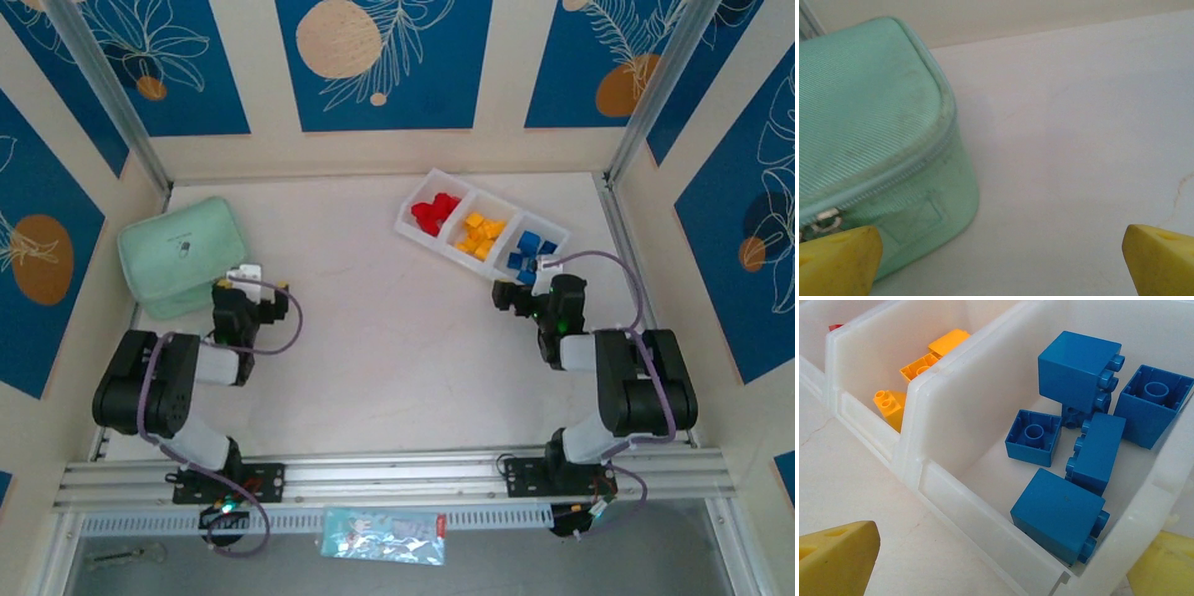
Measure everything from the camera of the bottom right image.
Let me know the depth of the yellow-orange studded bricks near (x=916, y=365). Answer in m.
Roughly 0.218 m.
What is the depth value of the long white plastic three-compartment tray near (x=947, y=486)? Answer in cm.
Roughly 12.8 cm from the viewpoint.
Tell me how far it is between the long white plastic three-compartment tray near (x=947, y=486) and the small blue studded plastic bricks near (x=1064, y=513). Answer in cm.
About 6.1 cm apart.
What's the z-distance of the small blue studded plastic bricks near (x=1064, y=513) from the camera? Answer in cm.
11.8 cm from the camera.
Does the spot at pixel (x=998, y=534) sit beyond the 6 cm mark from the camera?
yes
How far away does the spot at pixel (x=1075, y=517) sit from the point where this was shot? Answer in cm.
I'd estimate 11.6 cm.
